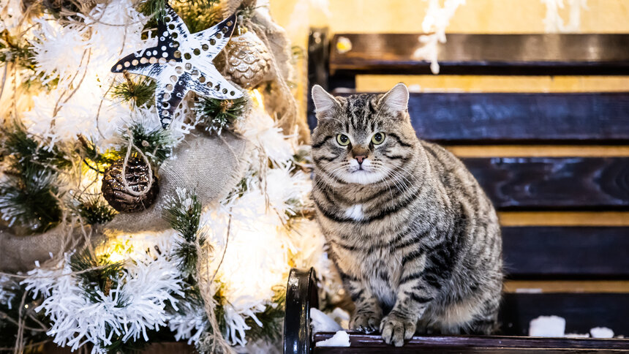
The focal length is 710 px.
[INFO] Euclidean distance the tabby cat @ 402,221 to the starfish ornament @ 183,63: 30.7 cm
[INFO] proximity winner the tabby cat @ 402,221 vs the spot at 336,20: The tabby cat @ 402,221
[INFO] the spot at 379,170 camera depth: 81.4 cm
[INFO] the gold ball ornament @ 247,60 or the spot at 521,235 nearer camera: The gold ball ornament @ 247,60
[INFO] nearer to lens (the starfish ornament @ 183,63 / the spot at 445,74): The starfish ornament @ 183,63
